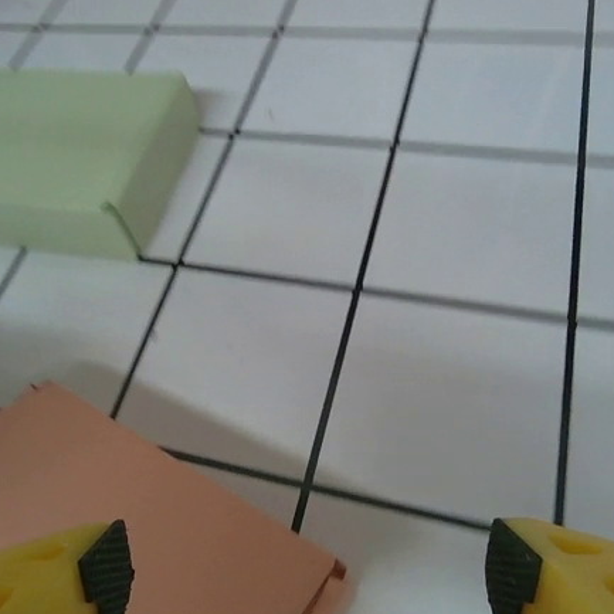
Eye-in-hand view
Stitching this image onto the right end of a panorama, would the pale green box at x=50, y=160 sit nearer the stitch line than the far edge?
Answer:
yes
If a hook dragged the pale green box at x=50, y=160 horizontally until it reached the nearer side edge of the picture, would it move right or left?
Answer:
left
